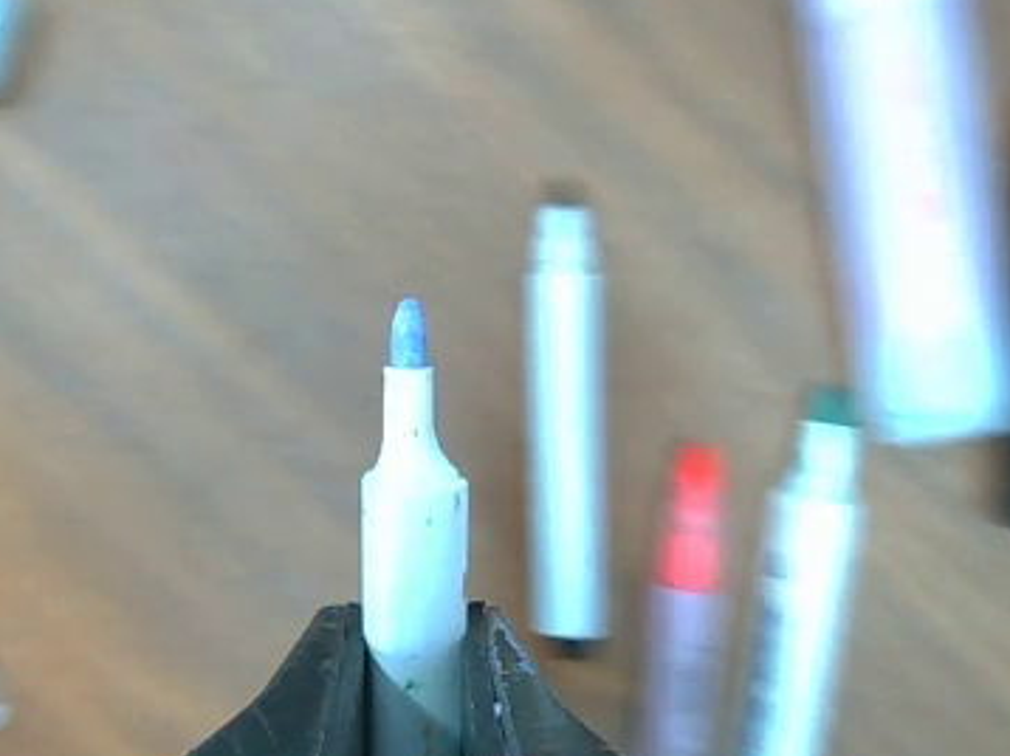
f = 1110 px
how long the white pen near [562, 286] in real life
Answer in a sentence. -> From one end to the other, the white pen near [562, 286] is roughly 0.086 m.
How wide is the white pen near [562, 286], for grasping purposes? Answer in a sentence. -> The width of the white pen near [562, 286] is 0.015 m.
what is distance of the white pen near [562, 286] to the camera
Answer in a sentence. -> In camera coordinates, the white pen near [562, 286] has a depth of 0.201 m.
